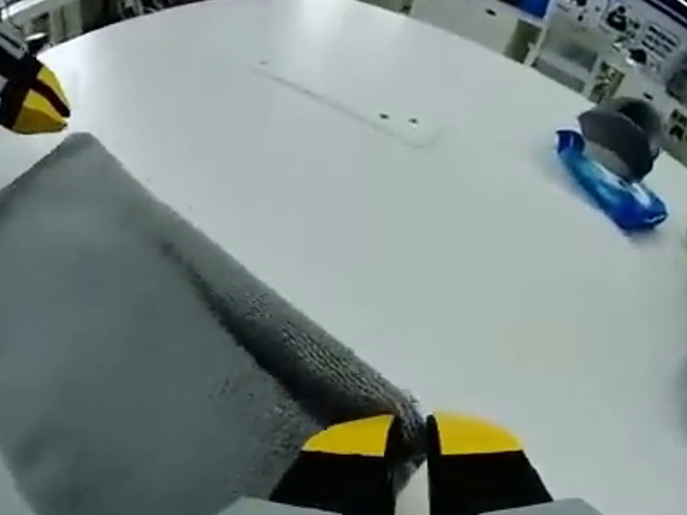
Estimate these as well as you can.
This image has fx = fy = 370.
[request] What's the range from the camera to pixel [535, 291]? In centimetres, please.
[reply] Relative to the camera, pixel [535, 291] sits at a depth of 24.0 cm.
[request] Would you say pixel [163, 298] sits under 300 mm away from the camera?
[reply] yes
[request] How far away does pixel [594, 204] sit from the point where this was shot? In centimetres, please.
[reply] In this image, the depth of pixel [594, 204] is roughly 33.9 cm.
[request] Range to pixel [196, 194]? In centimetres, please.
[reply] In this image, the depth of pixel [196, 194] is roughly 25.5 cm.
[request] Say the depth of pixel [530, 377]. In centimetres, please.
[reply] Pixel [530, 377] lies at roughly 19.3 cm from the camera.
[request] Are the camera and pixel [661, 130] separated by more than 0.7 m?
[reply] no
